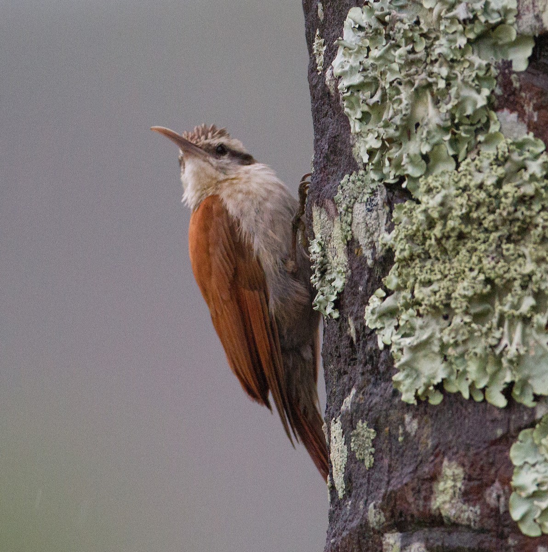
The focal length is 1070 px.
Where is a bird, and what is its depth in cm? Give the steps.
Position in the image: (255, 276)
Edge pixels: (203, 124), (324, 478)
Size in pixels = √((324 − 203)² + (478 − 124)²) = 374 px
Real size ≈ 16.5 cm
Distance from the camera = focal length × real size / size in pixels = 1070 × 16.5 / 374 = 47.2 cm
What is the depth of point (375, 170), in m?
0.319
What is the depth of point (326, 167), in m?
0.346
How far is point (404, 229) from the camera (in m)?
0.309
